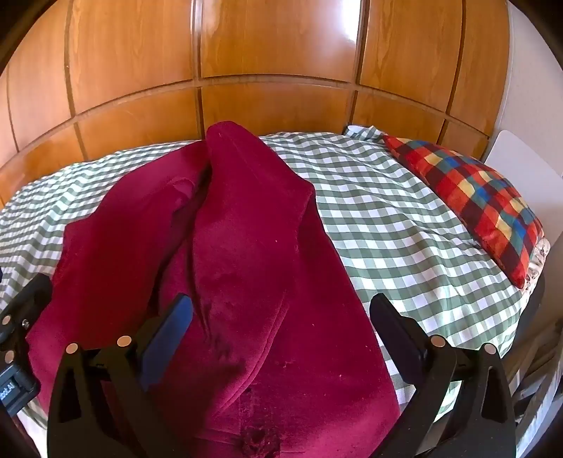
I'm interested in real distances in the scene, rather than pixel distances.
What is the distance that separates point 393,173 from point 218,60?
0.464 meters

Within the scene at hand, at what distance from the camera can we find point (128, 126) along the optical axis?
1.389 feet

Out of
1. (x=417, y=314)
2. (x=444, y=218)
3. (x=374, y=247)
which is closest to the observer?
(x=417, y=314)

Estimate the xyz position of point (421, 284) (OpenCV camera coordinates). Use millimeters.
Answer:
(158, 50, 206)

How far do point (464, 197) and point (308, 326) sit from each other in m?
0.374

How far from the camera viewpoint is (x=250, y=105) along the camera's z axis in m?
0.468

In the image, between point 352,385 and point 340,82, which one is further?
point 340,82

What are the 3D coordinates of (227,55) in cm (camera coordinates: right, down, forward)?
(-12.1, -42.0, 35.8)

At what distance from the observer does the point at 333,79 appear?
43.9cm

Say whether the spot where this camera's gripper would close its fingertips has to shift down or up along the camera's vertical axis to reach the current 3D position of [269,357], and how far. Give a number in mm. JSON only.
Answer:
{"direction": "down", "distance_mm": 44}

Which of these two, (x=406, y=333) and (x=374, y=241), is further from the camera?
(x=374, y=241)

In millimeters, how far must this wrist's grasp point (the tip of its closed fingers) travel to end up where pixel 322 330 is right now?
47

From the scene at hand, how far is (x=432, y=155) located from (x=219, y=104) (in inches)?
20.65

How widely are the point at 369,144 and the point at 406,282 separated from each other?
1.324ft

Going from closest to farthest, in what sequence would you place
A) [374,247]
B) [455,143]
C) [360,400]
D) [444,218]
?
[360,400], [374,247], [444,218], [455,143]

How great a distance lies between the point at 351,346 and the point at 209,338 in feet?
0.334

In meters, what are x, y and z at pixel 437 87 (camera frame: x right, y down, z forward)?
(0.512, -0.496, 0.442)

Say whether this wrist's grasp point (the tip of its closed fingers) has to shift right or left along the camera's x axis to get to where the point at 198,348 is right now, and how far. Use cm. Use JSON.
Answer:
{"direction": "left", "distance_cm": 5.8}

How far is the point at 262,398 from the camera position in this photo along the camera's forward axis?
113 mm

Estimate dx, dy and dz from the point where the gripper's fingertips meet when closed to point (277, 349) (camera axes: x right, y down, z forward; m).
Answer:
(-0.003, 0.039, 0.008)

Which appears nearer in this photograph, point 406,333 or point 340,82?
point 406,333

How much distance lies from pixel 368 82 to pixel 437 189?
1.159ft

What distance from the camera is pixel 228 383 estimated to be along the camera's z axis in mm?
113

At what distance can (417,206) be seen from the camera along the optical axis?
322 mm

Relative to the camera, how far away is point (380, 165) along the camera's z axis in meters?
0.404

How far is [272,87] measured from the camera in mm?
440

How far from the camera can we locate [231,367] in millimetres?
122
